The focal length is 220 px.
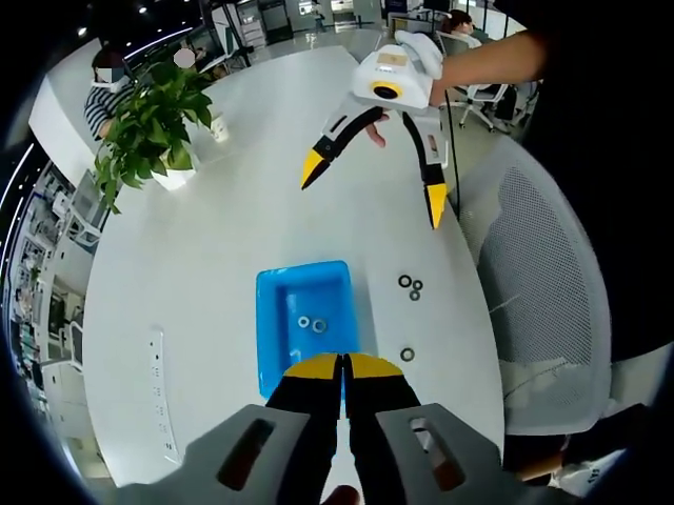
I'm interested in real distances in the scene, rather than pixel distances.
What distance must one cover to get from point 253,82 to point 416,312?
117.8 cm

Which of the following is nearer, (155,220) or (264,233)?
(264,233)

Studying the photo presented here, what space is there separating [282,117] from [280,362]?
2.037ft

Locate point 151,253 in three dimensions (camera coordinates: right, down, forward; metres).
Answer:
(-0.466, 0.001, 0.396)

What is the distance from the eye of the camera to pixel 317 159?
0.24 meters

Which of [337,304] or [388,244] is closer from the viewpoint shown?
[337,304]

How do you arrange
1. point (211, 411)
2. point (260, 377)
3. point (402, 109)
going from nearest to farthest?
point (402, 109) → point (260, 377) → point (211, 411)

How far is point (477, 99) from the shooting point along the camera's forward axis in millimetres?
1209

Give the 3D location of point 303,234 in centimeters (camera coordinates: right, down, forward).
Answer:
(-6.1, -3.0, 36.0)

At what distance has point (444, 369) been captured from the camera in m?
0.24

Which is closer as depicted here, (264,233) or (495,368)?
(495,368)

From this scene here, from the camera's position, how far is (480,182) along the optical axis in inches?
11.88

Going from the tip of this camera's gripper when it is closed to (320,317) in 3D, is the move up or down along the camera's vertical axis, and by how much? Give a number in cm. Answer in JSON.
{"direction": "down", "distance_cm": 3.1}

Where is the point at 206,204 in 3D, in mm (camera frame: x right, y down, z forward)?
(-303, -108, 428)

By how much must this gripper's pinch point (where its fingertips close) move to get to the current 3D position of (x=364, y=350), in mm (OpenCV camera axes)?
(28, 71, 156)

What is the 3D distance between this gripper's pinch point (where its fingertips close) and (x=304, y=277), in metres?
0.19

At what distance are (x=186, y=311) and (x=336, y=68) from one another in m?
1.02

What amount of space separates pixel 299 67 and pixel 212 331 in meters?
1.15

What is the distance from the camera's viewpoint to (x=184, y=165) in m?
0.39

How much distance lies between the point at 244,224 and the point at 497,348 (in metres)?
0.49

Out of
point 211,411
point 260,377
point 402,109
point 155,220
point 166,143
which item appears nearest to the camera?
point 402,109

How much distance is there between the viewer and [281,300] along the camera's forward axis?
312 mm

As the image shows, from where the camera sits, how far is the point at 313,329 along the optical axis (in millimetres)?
290

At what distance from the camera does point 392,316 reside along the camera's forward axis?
288 mm

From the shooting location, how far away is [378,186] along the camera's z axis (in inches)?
15.18

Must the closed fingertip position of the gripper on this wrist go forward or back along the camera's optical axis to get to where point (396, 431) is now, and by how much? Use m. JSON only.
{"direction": "back", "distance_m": 0.071}

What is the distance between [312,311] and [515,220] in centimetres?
33.0
